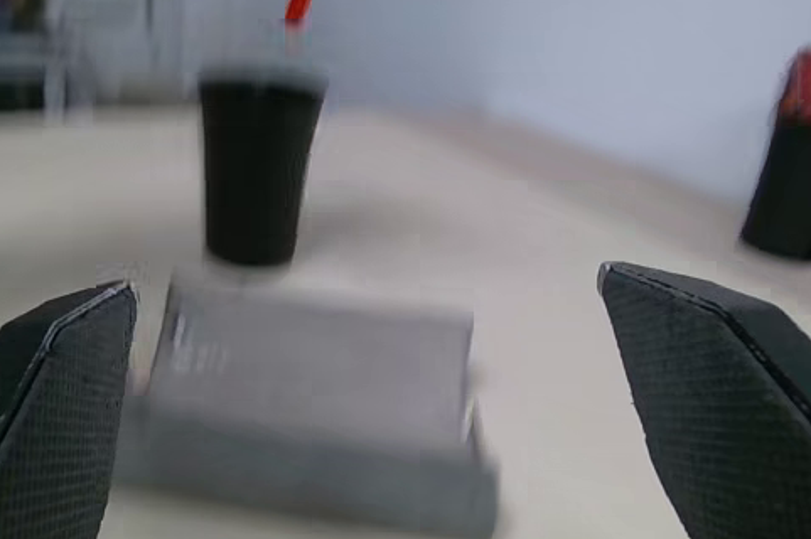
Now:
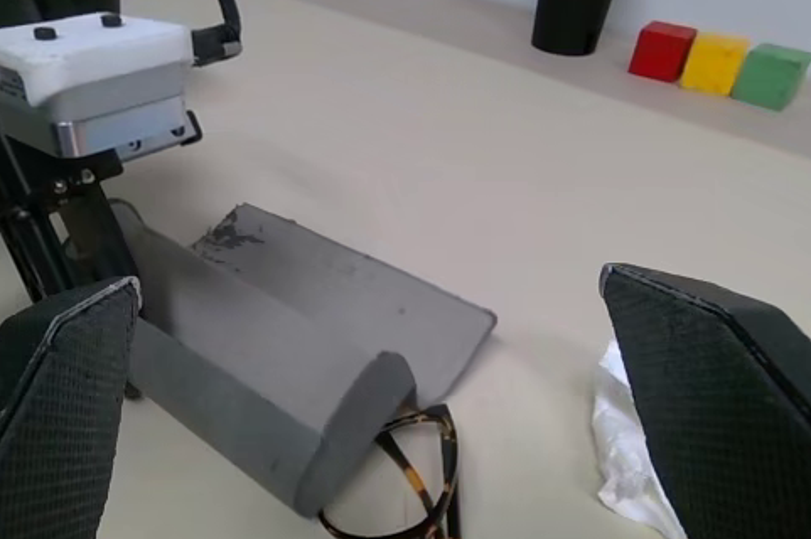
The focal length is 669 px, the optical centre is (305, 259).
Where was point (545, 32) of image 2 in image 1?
[758, 228]
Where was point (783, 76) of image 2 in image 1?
out of view
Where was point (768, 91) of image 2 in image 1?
out of view
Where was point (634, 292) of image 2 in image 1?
on the gripper
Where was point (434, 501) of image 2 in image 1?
out of view
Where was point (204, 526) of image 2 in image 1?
out of view
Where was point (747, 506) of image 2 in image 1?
on the gripper
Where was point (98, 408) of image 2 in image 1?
on the gripper
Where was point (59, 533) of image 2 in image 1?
on the gripper
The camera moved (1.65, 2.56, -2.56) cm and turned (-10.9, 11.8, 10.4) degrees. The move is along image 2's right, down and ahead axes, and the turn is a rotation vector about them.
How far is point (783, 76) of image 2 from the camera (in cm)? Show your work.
Match in image 1: out of view, so can't triangulate
Estimated depth ~ 52.6 cm
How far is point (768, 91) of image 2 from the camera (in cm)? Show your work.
Match in image 1: out of view, so can't triangulate
Estimated depth ~ 53.7 cm
